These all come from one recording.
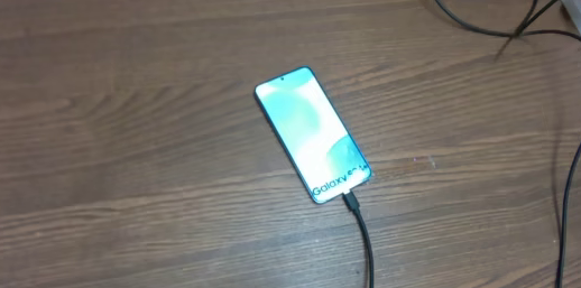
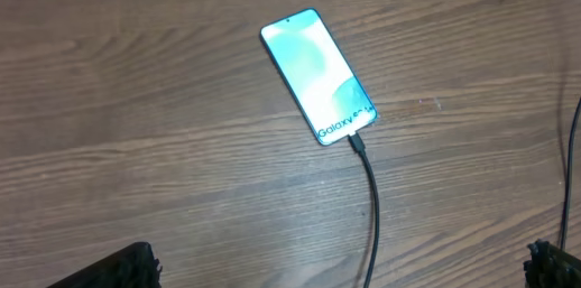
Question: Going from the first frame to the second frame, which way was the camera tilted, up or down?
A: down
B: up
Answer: A

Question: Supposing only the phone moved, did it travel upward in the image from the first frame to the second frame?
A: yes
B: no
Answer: A

